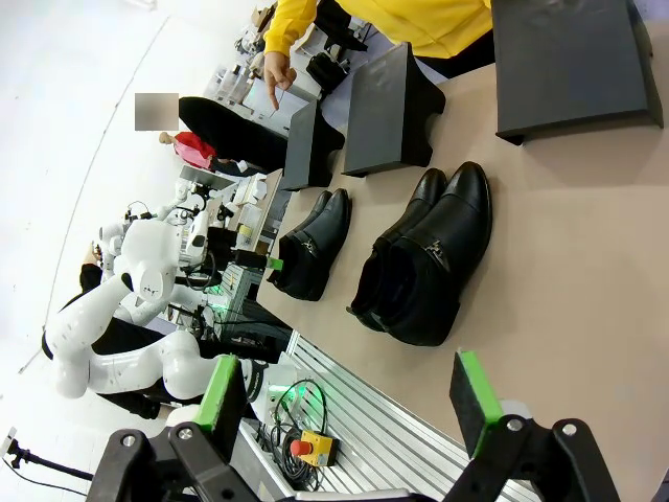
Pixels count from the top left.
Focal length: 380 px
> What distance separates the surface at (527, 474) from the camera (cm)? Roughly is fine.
9
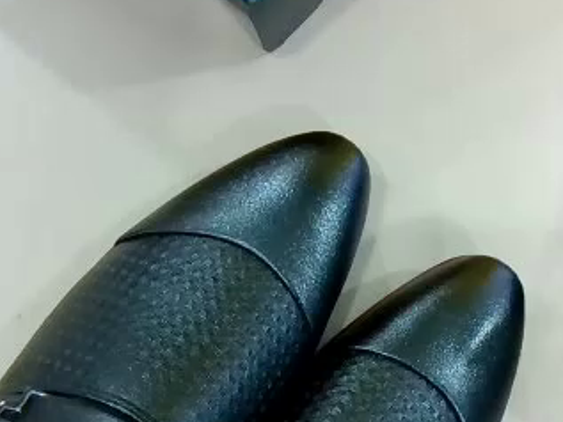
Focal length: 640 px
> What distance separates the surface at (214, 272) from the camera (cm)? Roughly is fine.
21
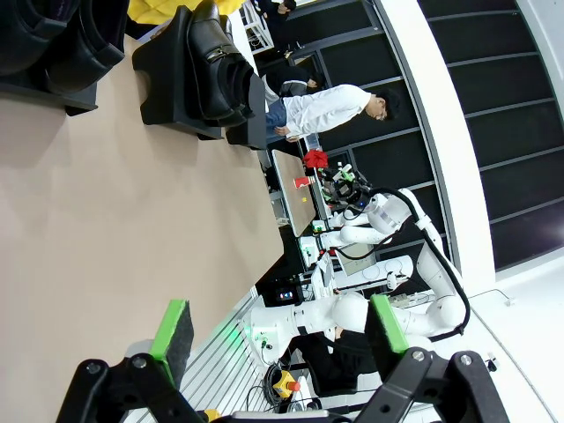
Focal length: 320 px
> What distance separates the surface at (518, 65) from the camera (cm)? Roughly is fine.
337
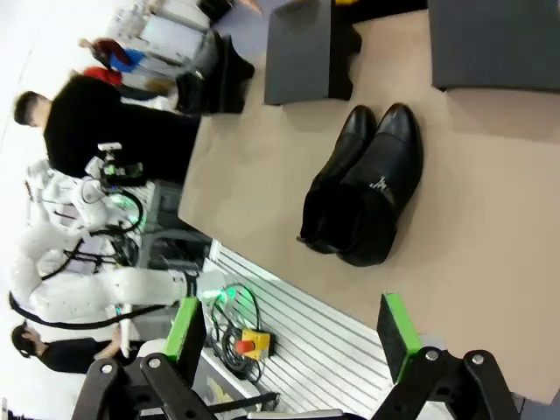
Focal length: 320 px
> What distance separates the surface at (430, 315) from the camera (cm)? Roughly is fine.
41
